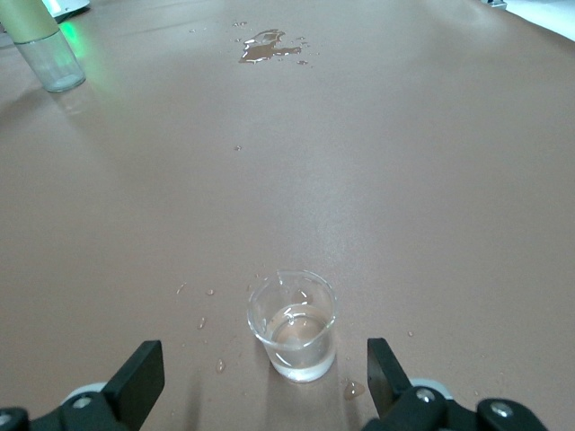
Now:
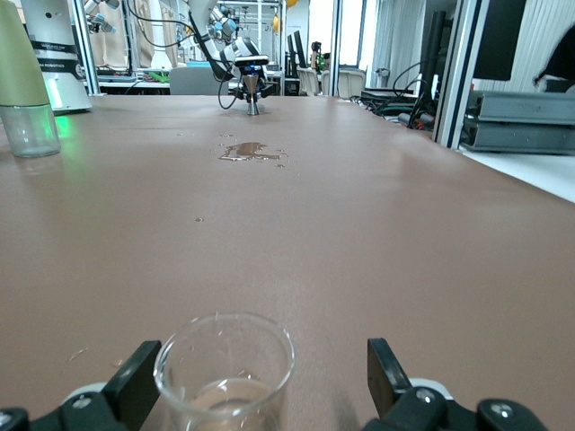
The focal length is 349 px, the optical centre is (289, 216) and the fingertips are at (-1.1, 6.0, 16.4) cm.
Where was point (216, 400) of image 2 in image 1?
[285, 319]
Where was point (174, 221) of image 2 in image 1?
[216, 153]
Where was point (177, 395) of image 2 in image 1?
[262, 325]
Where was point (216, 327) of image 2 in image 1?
[278, 279]
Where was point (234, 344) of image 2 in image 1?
[292, 287]
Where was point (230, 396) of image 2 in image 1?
[294, 315]
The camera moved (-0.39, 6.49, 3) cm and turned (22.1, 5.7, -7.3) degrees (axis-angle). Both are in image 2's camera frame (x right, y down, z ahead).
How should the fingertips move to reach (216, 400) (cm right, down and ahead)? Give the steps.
In image 1: (285, 319)
Lens distortion: small
With the camera's turn undone = (285, 319) rotated by (-22.1, -5.7, 7.3) degrees = (219, 491)
Disparity in y = 491 - 400 = 91 px
Pixels from centre = 491 - 216 = 275 px
Depth = (focal length * move down - pixels from centre * move ahead) / disparity = (349 * 6.49 - 275 * 3) / 91 = (2265.01 - 825) / 91 = 1440.01 / 91 = 15.8 cm
Right of the camera = (x - centre x) * depth / focal length = (216 - 289) * 15.8 / 349 = -3.3 cm
Down from the camera = (y - centre y) * depth / focal length = (400 - 216) * 15.8 / 349 = 8.3 cm
From the fingertips = (right, down, depth) - fingertips = (-3.3, 8.3, 15.8) - (-1.1, 6.0, 16.4) = (-2.2, 2.3, -0.6) cm
Would closing now pinch that exact spot? no
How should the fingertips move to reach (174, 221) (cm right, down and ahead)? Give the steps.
In image 1: (216, 153)
Lens distortion: small
With the camera's turn undone = (216, 153) rotated by (-22.1, -5.7, 7.3) degrees = (179, 278)
Disparity in y = 278 - 221 = 57 px
Pixels from centre = 278 - 216 = 62 px
Depth = (focal length * move down - pixels from centre * move ahead) / disparity = (349 * 6.49 - 62 * 3) / 57 = (2265.01 - 186) / 57 = 2079.01 / 57 = 36.5 cm
Right of the camera = (x - centre x) * depth / focal length = (174 - 289) * 36.5 / 349 = -12.0 cm
Down from the camera = (y - centre y) * depth / focal length = (221 - 216) * 36.5 / 349 = 0.5 cm
From the fingertips = (right, down, depth) - fingertips = (-12.0, 0.5, 36.5) - (-1.1, 6.0, 16.4) = (-10.9, -5.5, 20.1) cm
Would closing now pinch that exact spot? no
